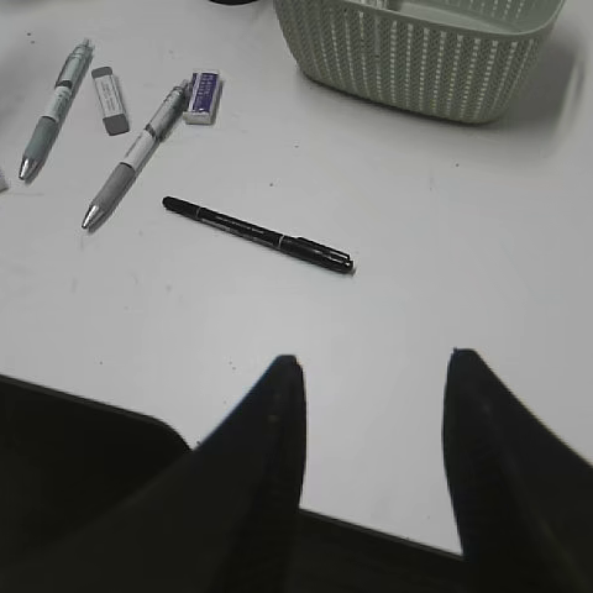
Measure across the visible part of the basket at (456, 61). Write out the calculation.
Physical span ≈ 17.2 cm
Opposite edges: (298, 61), (535, 61)
Apparent span = 535 − 298 = 237 px
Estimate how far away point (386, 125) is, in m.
0.45
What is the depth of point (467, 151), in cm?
43.4
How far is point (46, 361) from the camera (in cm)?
35.0
